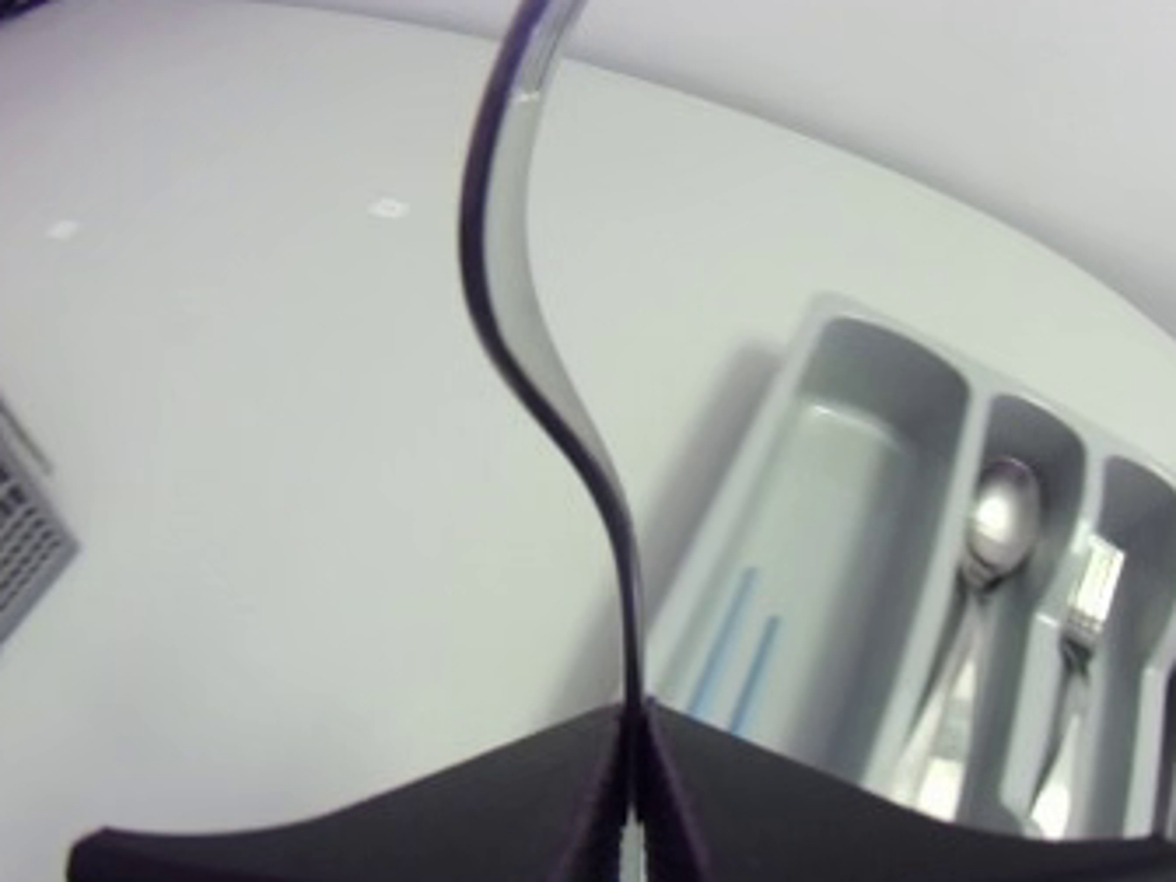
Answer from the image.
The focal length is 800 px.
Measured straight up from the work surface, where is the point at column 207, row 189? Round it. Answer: It's 0 centimetres up.
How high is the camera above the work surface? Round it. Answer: It's 28 centimetres up.
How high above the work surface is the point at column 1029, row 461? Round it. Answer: It's 3 centimetres up.
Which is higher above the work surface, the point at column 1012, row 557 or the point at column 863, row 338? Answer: The point at column 863, row 338 is higher.
